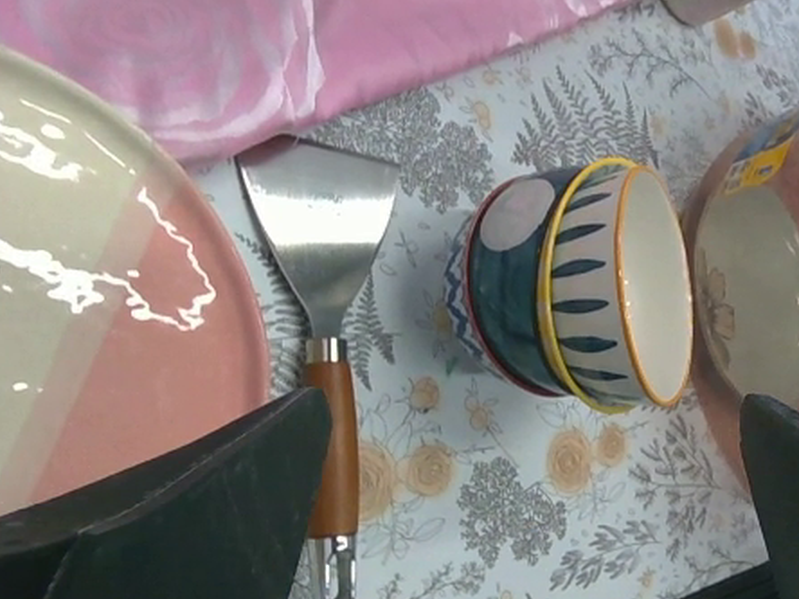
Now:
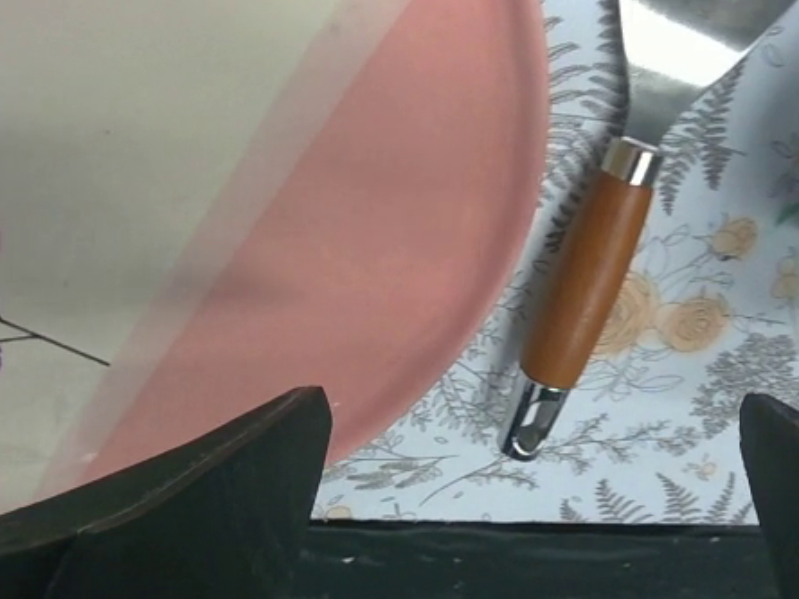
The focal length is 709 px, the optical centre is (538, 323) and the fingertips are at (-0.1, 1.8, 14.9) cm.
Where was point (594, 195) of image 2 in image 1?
[310, 380]
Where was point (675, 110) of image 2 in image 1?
[341, 317]
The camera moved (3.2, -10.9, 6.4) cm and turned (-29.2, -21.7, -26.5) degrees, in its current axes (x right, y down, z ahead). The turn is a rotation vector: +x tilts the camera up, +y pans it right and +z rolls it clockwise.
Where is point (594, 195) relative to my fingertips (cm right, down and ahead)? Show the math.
Same point in image 1: (310, 380)
Lens distortion: small
Corrected for the turn = (310, 380) rotated by (29.2, 21.7, 26.5) degrees = (660, -42)
Disparity in y = -42 - 195 = -237 px
Pixels from centre = -42 - 323 = -365 px
Depth = (focal length * move down - pixels from centre * move ahead) / disparity = (709 * (-10.9) - (-365) * 6.4) / (-237) = (-7728.1 - (-2336)) / (-237) = -5392.1 / (-237) = 22.8 cm
Right of the camera = (x - centre x) * depth / focal length = (594 - 538) * 22.8 / 709 = 1.8 cm
Down from the camera = (y - centre y) * depth / focal length = (195 - 323) * 22.8 / 709 = -4.1 cm
From the fingertips = (right, down, depth) - fingertips = (1.8, -4.1, 22.8) - (-0.1, 1.8, 14.9) = (1.9, -5.9, 7.9) cm
If I closed now, would that point be between the fingertips? no
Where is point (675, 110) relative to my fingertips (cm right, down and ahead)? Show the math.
Same point in image 1: (341, 317)
Lens distortion: small
Corrected for the turn = (341, 317) rotated by (29.2, 21.7, 26.5) degrees = (722, -105)
Disparity in y = -105 - 110 = -215 px
Pixels from centre = -105 - 323 = -428 px
Depth = (focal length * move down - pixels from centre * move ahead) / disparity = (709 * (-10.9) - (-428) * 6.4) / (-215) = (-7728.1 - (-2739.2)) / (-215) = -4988.9 / (-215) = 23.2 cm
Right of the camera = (x - centre x) * depth / focal length = (675 - 538) * 23.2 / 709 = 4.5 cm
Down from the camera = (y - centre y) * depth / focal length = (110 - 323) * 23.2 / 709 = -7.0 cm
From the fingertips = (right, down, depth) - fingertips = (4.5, -7.0, 23.2) - (-0.1, 1.8, 14.9) = (4.6, -8.8, 8.3) cm
If I closed now, would that point be between the fingertips? no
